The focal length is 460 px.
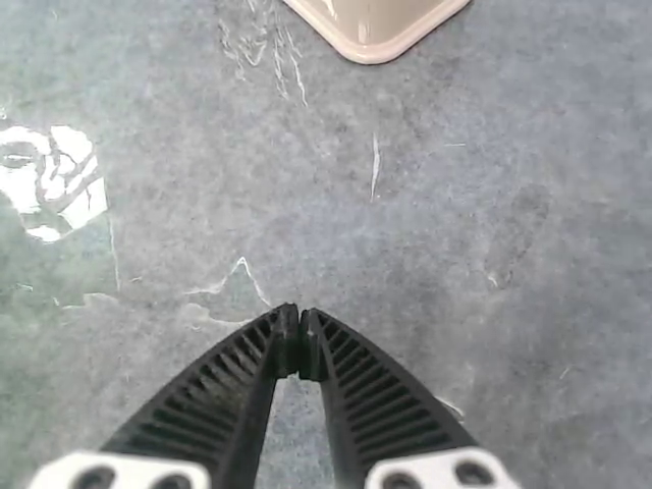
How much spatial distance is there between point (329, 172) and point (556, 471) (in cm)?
12.4

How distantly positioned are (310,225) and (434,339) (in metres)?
0.060

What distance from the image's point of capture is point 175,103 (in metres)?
0.202

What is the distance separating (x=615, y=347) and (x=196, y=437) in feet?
0.433

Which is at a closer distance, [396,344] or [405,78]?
[396,344]

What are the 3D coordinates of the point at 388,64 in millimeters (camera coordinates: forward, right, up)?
(195, 29, 73)

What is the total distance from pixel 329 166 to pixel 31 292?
0.126 metres

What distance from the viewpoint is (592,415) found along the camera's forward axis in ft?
0.463

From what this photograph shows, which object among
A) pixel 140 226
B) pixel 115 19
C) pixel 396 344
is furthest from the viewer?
pixel 115 19

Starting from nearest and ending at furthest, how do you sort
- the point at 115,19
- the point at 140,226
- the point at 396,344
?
the point at 396,344, the point at 140,226, the point at 115,19

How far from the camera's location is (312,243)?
0.563ft

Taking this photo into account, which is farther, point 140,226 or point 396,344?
point 140,226

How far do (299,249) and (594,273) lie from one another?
101 millimetres

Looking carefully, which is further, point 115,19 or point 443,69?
point 115,19

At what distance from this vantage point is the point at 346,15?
194 mm

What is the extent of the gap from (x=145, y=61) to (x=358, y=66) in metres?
0.098

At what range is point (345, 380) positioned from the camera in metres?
0.099

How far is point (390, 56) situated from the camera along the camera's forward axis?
19.3 cm

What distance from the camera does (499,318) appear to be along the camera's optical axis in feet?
0.506

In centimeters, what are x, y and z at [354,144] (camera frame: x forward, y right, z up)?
(18.4, 1.3, 3.8)

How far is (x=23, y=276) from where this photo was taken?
0.600 feet

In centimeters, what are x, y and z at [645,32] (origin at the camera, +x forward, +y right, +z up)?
(18.6, 13.1, 8.4)

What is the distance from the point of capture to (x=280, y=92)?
0.197 m
